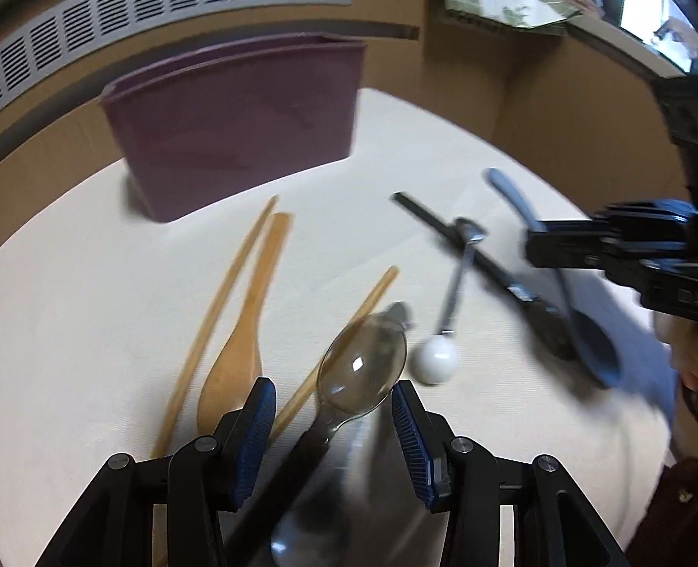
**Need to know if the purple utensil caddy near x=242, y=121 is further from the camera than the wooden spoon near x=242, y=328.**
Yes

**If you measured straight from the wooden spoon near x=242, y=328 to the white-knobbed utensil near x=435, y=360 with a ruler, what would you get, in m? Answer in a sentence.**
The segment joining the wooden spoon near x=242, y=328 and the white-knobbed utensil near x=435, y=360 has a length of 0.093 m.

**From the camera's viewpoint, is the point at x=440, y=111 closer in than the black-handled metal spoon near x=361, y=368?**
No

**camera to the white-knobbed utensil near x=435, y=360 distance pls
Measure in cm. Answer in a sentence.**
Relative to the camera, the white-knobbed utensil near x=435, y=360 sits at a depth of 12.7 cm.

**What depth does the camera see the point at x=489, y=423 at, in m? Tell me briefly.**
The point at x=489, y=423 sits 0.124 m from the camera.

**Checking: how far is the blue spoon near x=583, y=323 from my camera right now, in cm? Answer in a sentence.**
In this image, the depth of the blue spoon near x=583, y=323 is roughly 14.5 cm.

